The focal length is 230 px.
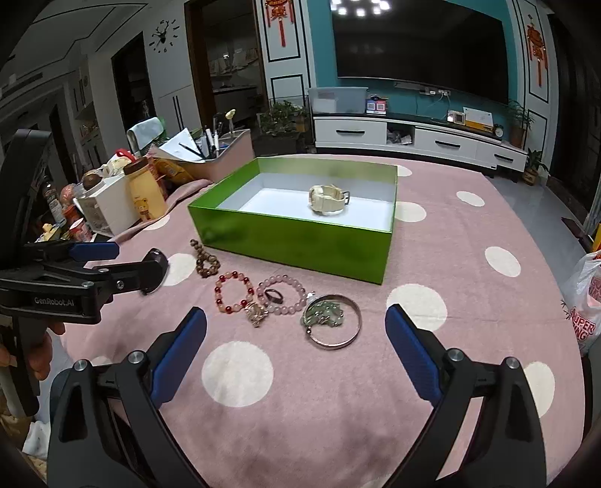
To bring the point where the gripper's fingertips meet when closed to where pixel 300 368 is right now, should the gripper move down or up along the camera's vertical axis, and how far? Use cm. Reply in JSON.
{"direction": "down", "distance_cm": 7.7}

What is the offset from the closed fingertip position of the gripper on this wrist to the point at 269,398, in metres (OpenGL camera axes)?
(-0.026, -0.097, -0.038)

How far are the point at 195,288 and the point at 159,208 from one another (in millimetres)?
278

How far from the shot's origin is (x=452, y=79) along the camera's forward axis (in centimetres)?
127.2

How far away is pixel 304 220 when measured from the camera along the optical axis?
23.9 cm

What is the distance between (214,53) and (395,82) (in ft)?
11.071

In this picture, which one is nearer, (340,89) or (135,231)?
(135,231)

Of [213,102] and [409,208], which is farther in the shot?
[213,102]

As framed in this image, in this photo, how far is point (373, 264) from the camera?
0.785 feet

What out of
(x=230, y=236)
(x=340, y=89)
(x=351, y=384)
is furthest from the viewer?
(x=340, y=89)

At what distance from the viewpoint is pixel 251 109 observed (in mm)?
3432

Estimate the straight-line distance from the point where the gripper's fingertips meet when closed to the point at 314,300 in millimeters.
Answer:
110

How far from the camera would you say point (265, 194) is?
1.521 feet

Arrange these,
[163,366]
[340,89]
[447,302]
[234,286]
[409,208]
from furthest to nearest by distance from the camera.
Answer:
[340,89] > [409,208] > [234,286] > [447,302] > [163,366]

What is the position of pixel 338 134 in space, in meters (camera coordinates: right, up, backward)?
(0.336, 0.904, -1.737)

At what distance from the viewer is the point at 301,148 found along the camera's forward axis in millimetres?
1903

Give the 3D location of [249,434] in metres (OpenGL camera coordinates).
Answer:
(-0.040, -0.157, -0.140)

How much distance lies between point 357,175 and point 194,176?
0.416 m

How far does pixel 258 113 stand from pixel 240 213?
13.032ft

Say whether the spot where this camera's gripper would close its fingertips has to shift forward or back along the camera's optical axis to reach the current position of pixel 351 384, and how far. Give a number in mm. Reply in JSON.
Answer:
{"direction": "forward", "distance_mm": 41}

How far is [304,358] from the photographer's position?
7.72 inches

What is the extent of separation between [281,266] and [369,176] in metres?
0.224

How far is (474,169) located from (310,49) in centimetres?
180.6

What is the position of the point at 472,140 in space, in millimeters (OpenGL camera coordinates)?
(1443, 849, -1358)

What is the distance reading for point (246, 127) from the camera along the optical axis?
11.273ft

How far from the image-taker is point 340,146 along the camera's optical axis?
70.85 inches

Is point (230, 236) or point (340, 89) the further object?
point (340, 89)
